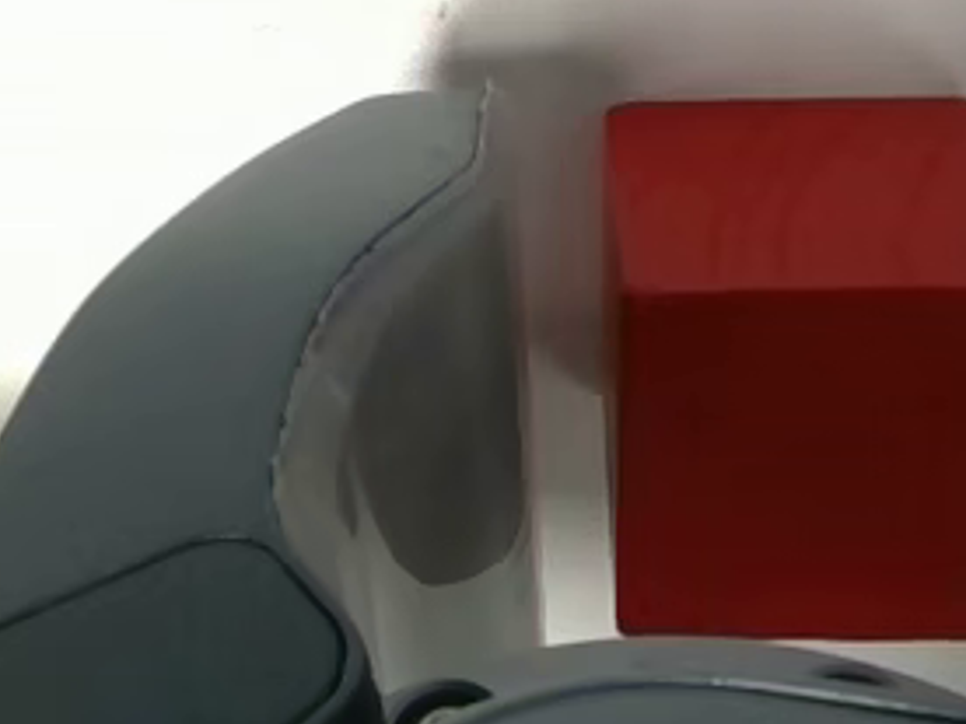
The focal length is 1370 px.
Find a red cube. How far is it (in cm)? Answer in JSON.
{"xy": [841, 389], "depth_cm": 11.9}
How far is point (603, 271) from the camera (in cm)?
14.7
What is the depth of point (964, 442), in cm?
12.1
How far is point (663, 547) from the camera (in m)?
0.128
